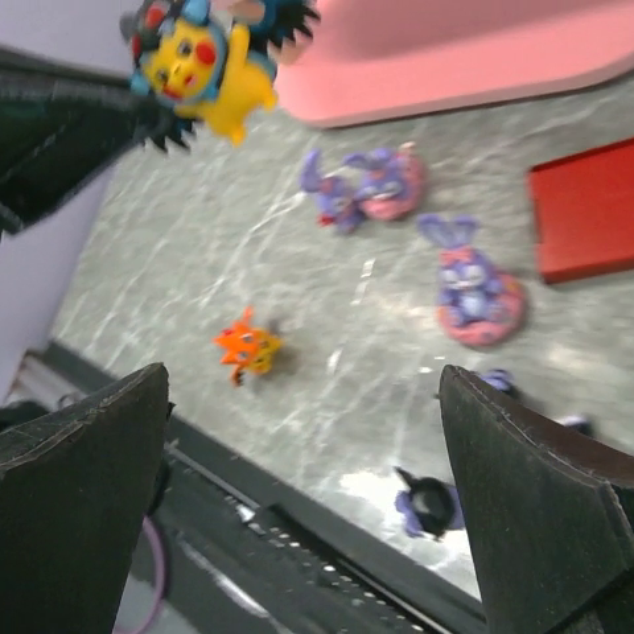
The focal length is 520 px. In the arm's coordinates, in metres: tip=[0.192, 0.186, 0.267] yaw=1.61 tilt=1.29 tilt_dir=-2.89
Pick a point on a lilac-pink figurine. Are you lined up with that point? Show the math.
Lilac-pink figurine: at (480, 297)
Where the gripper would land if it went straight down: (544, 448)
Offset right in the image ≈ -0.023 m
Offset up in the image ≈ 0.103 m
Image right, in the arm's axes = (cos(yaw), sin(yaw)) = (cos(1.61), sin(1.61)) = (-0.039, 0.999)
Image up, in the arm's axes = (-sin(yaw), cos(yaw)) = (-0.999, -0.039)
Move = offset right × image right + offset up × image up = -0.023 × (-0.039, 0.999) + 0.103 × (-0.999, -0.039) = (-0.102, -0.027) m
Target = tip + move = (0.192, 0.186) + (-0.102, -0.027) = (0.090, 0.159) m
Distance to move = √((-0.102)² + (-0.027)²) = 0.106 m
Lined up (within 0.02 m)? 0.106 ≥ 0.02, so no
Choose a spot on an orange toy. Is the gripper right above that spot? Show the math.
Orange toy: at (251, 346)
Where the gripper would land if it went straight down: (544, 448)
Offset right in the image ≈ -0.216 m
Offset up in the image ≈ 0.094 m
Image right, in the arm's axes = (cos(yaw), sin(yaw)) = (cos(1.61), sin(1.61)) = (-0.039, 0.999)
Image up, in the arm's axes = (-sin(yaw), cos(yaw)) = (-0.999, -0.039)
Move = offset right × image right + offset up × image up = -0.216 × (-0.039, 0.999) + 0.094 × (-0.999, -0.039) = (-0.085, -0.219) m
Target = tip + move = (0.192, 0.186) + (-0.085, -0.219) = (0.107, -0.033) m
Distance to move = √((-0.085)² + (-0.219)²) = 0.235 m
Lined up (within 0.02 m)? 0.235 ≥ 0.02, so no
